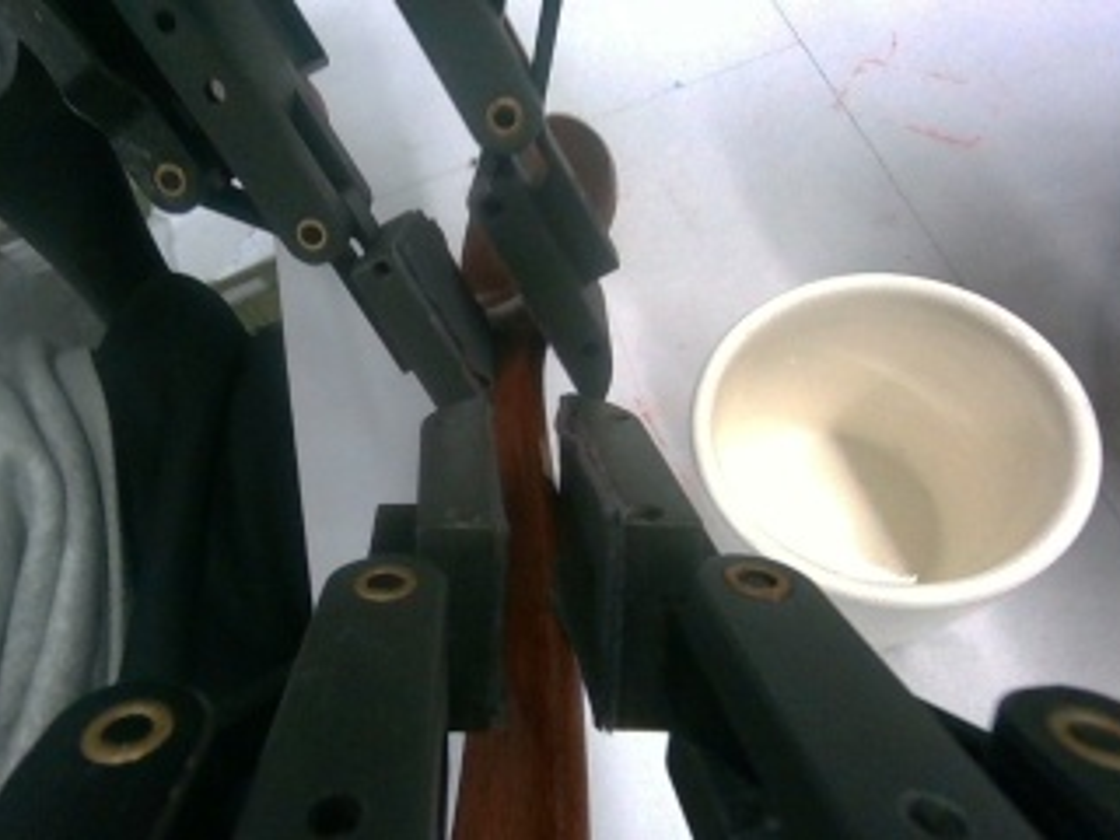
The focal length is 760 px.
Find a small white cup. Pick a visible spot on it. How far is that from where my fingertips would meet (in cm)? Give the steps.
Where the fingertips would meet: at (517, 463), depth ≈ 11.2 cm
Small white cup: at (897, 449), depth ≈ 18.0 cm
Ahead = object depth - fingertip depth = 18.0 - 11.2 = 6.8 cm
Right of the fingertips ≈ 9.6 cm
Down from the fingertips ≈ 0.1 cm
Straight-line distance = √(ahead² + right² + down²) = √(6.8² + 9.6² + 0.1²) = 11.8 cm
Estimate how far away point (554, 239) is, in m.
0.123
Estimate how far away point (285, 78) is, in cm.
11.4
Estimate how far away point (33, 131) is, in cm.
36.2
